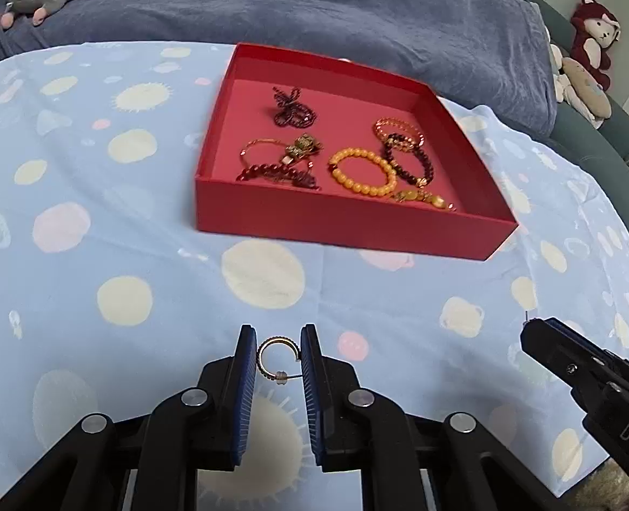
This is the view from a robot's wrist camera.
> Distance of the point at column 175, row 138 from the lens, in centimetres?
26.1
> Please compare the point at column 298, row 130 and the point at column 150, row 56 and say which is nearer to the camera.
point at column 298, row 130
> The point at column 308, row 121 nearer to the lens than the point at column 399, row 345?
No
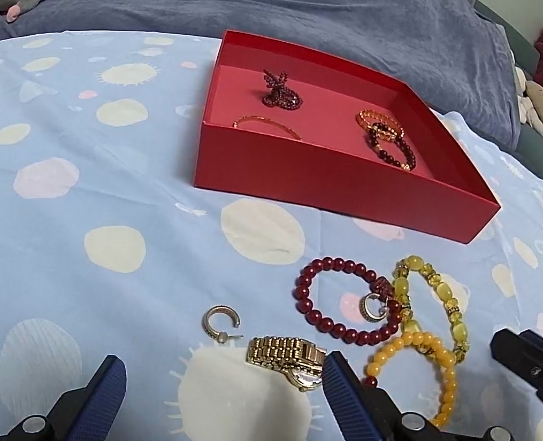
> Distance of the point at column 131, row 252 from the lens, in centimetres?
16.1
> Please compare the point at column 250, row 196 and the point at column 96, row 197 and say which is nearer to the camera.
point at column 96, row 197
> The point at column 55, row 272 nearer to the lens than the point at column 366, row 345?
Yes
